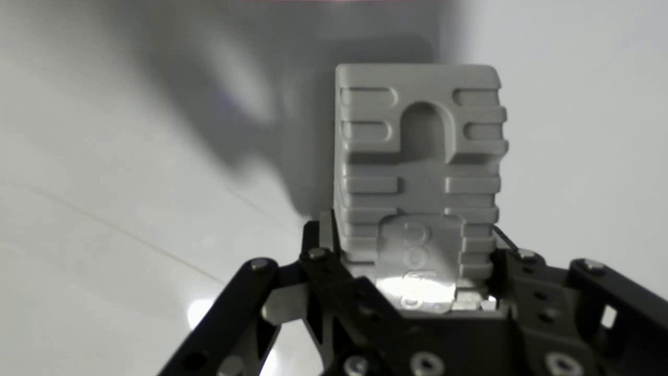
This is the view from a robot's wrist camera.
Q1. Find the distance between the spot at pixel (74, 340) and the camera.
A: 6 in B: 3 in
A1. A

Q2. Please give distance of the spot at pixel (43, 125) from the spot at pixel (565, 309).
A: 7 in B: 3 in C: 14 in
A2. A

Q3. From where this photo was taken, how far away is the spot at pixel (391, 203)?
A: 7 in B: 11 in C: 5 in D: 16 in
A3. C

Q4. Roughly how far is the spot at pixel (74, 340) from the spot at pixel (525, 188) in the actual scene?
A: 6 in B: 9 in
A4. B

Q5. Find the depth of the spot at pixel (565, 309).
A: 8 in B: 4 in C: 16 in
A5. B

